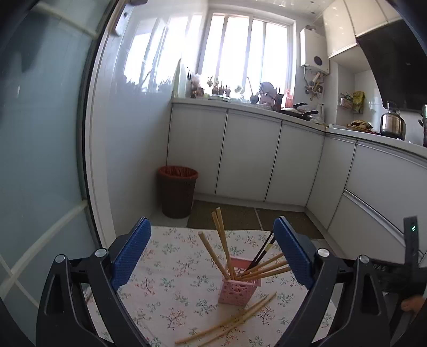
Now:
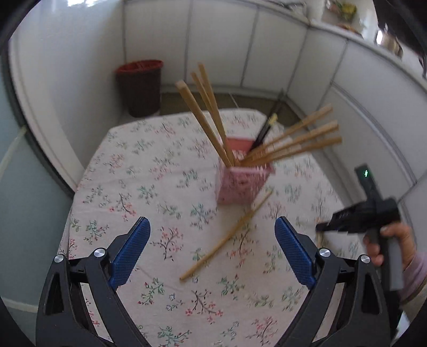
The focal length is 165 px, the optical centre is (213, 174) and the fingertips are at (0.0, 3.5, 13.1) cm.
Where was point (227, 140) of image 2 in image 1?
[231, 260]
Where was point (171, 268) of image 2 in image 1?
[171, 334]
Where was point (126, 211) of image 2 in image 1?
[147, 290]
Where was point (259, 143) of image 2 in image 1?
[255, 263]
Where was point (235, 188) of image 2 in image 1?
[232, 293]
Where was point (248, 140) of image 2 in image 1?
[247, 260]
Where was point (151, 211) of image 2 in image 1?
[167, 296]
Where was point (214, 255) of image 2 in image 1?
[206, 334]
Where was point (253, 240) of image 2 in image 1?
[240, 330]
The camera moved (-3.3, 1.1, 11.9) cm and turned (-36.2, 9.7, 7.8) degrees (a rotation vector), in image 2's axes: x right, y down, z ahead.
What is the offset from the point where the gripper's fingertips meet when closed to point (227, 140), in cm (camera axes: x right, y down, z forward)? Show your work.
In image 1: (231, 260)
Lens distortion: too large to triangulate
Depth ≈ 24.2 cm
Right of the camera = (x − centre x) × depth / focal length = (227 − 213) × 24.2 / 165 = 2.1 cm
Down from the camera = (y − centre y) × depth / focal length = (140 − 174) × 24.2 / 165 = -5.0 cm
From the fingertips = (right, down, depth) − fingertips = (2.1, -5.0, 24.2) − (0.0, 3.5, 13.1) = (2.1, -8.5, 11.1) cm
Between the fingers? no
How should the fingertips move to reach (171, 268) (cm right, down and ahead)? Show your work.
In image 1: (171, 334)
Lens distortion: too large to triangulate
Depth ≈ 21.5 cm
Right of the camera ≈ -6.4 cm
Down from the camera ≈ 14.2 cm
From the fingertips = (right, down, depth) − fingertips = (-6.4, 14.2, 21.5) − (0.0, 3.5, 13.1) = (-6.4, 10.7, 8.4) cm
Between the fingers? no
